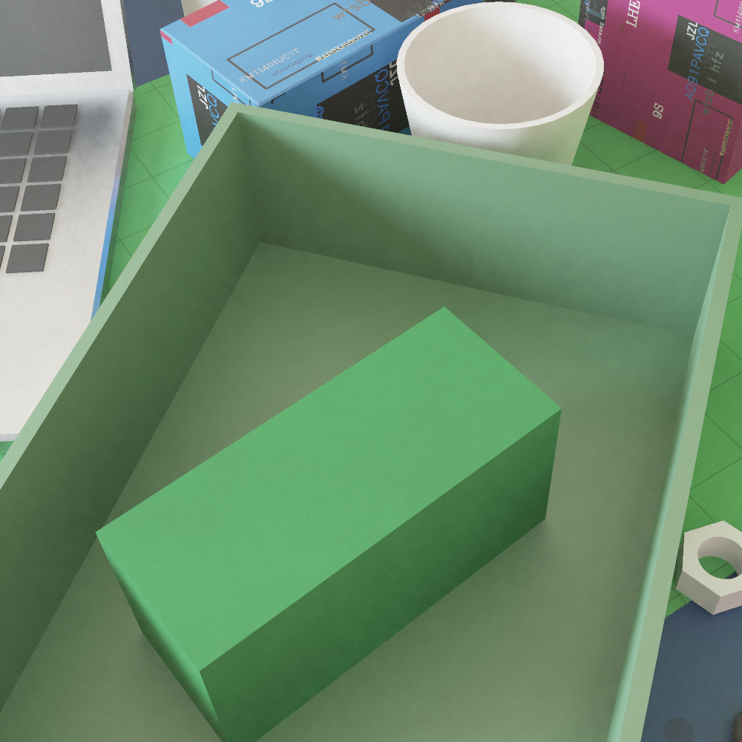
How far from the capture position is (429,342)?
1.221 ft

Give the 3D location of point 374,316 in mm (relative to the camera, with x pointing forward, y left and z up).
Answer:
(469, -1, 23)

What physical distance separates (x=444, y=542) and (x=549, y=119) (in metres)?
0.172

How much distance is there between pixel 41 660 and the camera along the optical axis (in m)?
0.381

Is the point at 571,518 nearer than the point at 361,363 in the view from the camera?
No

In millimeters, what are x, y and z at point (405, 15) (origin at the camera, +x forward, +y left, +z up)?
(484, -15, 153)

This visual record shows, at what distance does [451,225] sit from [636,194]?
0.077 meters

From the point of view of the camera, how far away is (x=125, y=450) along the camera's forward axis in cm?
41.5

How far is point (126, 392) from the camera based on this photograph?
0.405 metres

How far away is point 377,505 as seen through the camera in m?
0.334

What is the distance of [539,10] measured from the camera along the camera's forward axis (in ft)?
1.553

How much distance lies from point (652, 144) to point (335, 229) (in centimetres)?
16.3

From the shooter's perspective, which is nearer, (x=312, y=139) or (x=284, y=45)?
(x=312, y=139)

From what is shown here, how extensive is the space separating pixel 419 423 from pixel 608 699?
4.30 inches

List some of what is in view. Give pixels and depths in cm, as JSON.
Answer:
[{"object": "cup", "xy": [501, 79], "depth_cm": 49.9}]

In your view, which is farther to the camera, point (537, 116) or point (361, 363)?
point (537, 116)

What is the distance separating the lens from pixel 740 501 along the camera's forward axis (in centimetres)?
41.0

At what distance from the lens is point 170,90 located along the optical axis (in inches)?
22.60
